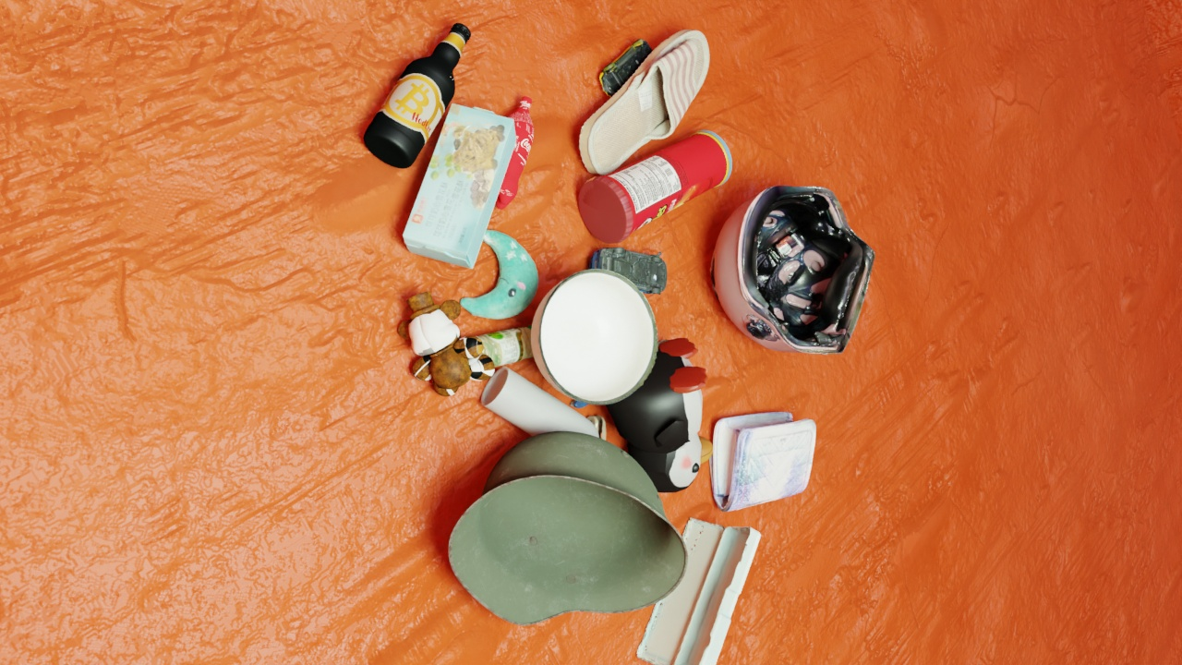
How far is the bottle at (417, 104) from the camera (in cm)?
93.4
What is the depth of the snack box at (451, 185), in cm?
94.1
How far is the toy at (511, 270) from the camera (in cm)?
99.7
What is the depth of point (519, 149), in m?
0.984
